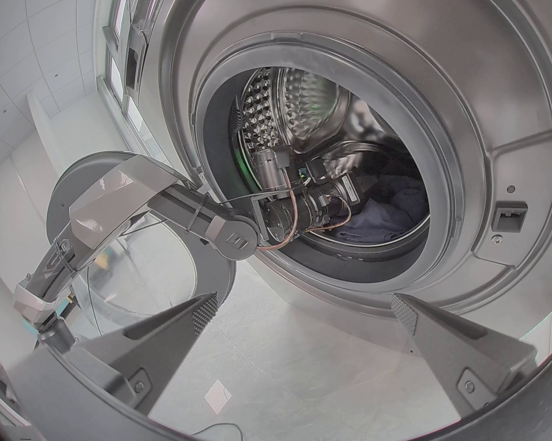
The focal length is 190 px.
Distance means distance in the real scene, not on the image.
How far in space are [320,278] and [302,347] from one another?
1.128 ft

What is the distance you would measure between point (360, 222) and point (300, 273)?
149mm

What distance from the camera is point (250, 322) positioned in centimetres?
66.3

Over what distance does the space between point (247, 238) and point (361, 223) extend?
216 millimetres

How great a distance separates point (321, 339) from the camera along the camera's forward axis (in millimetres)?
493

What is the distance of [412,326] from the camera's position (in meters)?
0.071

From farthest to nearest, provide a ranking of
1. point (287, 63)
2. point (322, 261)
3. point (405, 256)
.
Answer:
point (322, 261) → point (405, 256) → point (287, 63)

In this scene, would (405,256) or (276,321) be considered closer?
(405,256)

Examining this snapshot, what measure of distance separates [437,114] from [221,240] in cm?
22.5

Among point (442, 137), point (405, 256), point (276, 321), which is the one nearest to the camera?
point (442, 137)

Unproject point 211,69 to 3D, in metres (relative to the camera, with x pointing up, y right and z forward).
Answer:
(0.129, -0.060, 0.130)

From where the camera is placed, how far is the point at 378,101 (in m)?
0.076

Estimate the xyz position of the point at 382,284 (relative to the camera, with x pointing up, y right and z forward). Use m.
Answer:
(-0.081, 0.126, 0.203)

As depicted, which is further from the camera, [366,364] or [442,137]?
[366,364]

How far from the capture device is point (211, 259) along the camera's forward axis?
1.201 feet

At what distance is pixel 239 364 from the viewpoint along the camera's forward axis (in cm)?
54.7

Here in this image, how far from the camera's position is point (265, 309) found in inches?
26.78

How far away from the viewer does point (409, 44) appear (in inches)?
1.95

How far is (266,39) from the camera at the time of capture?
8.6 cm

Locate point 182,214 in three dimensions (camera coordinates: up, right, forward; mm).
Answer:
(5, -108, 208)

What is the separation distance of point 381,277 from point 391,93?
0.210 m

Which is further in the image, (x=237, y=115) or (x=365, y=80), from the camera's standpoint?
(x=237, y=115)

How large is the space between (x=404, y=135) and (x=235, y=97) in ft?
0.668
